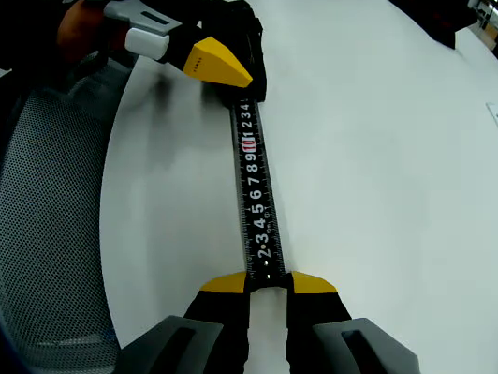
Q: Quick check: width of the tape measure located at <265, 270>? Answer in metres.
A: around 0.021 metres
Q: At what distance from the camera does the tape measure located at <265, 270> appear? Answer in metres.
A: around 0.105 metres
